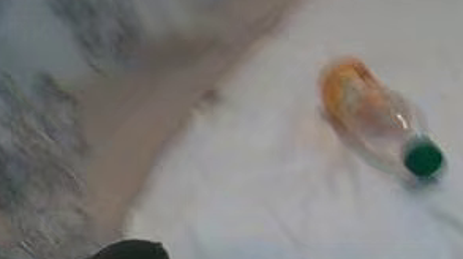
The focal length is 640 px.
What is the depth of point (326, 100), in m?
0.636
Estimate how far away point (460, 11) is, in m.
0.974
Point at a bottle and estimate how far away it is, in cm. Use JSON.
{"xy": [375, 120], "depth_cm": 56.7}
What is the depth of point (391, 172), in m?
0.554
